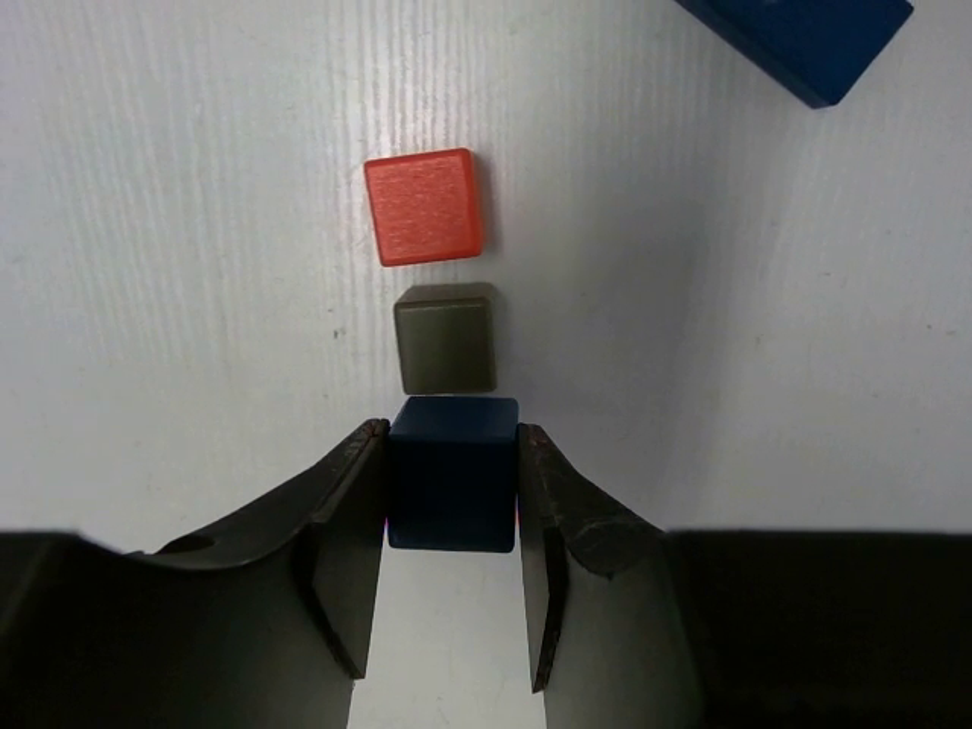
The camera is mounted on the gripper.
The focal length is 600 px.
For the dark blue cube at [451, 483] to reach the location of the red cube at [424, 205], what distances along the camera's left/right, up/down and forward/back are needed? Give it in centimetres.
Answer: 0.9 centimetres left; 7.1 centimetres up; 3.2 centimetres forward
Vertically in the image, from the dark blue cube at [451, 483] to the dark brown cube at [445, 339]: up or down?
Answer: up
Is the width of the red cube at [424, 205] shorter than 2 centimetres?
Answer: no
